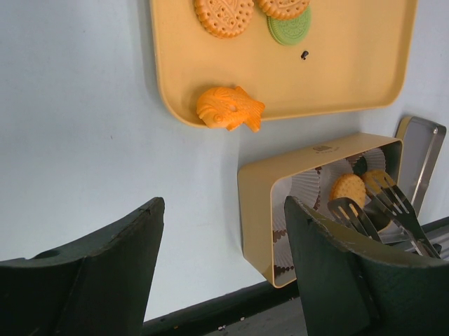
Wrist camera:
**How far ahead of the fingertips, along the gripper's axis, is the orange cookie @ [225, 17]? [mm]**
135 mm.

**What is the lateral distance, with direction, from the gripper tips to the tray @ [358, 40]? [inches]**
5.7 in to the right.

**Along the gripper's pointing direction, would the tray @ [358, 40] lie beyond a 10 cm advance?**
Yes.

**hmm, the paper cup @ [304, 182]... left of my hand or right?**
Right.

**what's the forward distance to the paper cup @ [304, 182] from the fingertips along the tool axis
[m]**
0.085 m.

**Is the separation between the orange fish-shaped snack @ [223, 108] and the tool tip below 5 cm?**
No.

